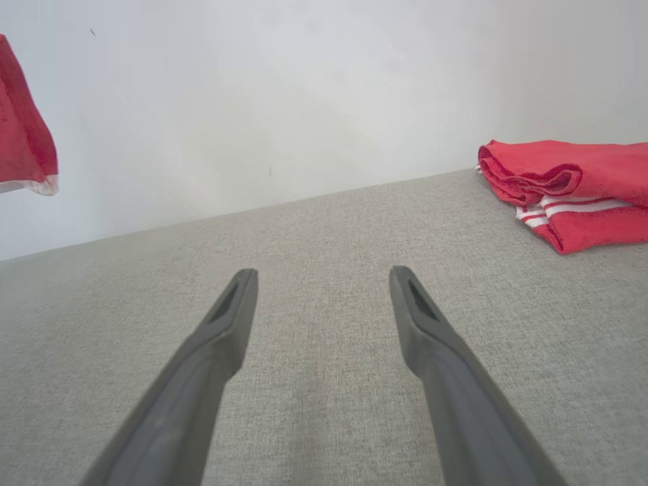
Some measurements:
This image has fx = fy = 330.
Query: quick check: the spot at x=449, y=217 or the wall at pixel x=254, y=101 closer to cam?
Result: spot at x=449, y=217
Query: Is the spot at x=393, y=170 or is the spot at x=244, y=277 the farther one from the camera?
Result: spot at x=393, y=170
Query: Distance between the spot at x=632, y=157 and the wall at pixel x=254, y=101 please
Use inches. Digits only.
Result: 18.0
